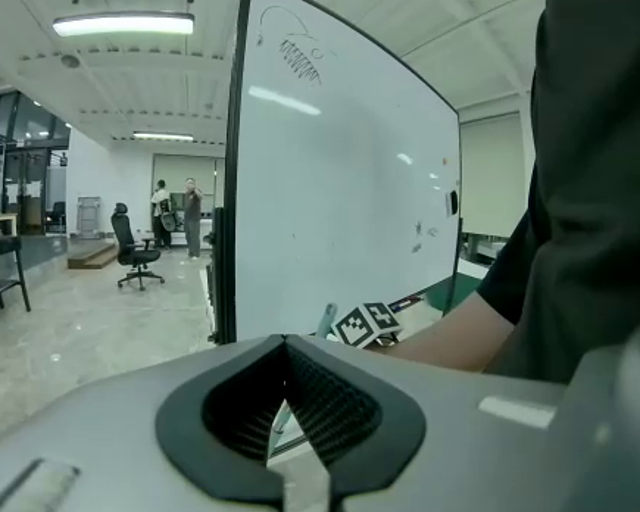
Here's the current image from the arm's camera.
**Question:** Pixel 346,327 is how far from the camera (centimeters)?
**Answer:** It's roughly 35.2 centimeters from the lens.

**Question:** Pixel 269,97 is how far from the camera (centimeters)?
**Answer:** It's roughly 36.3 centimeters from the lens.

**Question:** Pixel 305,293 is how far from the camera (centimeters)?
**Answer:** It's roughly 51.5 centimeters from the lens.

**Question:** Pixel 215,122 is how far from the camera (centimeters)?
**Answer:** It's roughly 360.5 centimeters from the lens.

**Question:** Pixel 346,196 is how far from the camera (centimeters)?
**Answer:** It's roughly 54.0 centimeters from the lens.

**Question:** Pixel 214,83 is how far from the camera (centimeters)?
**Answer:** It's roughly 222.6 centimeters from the lens.

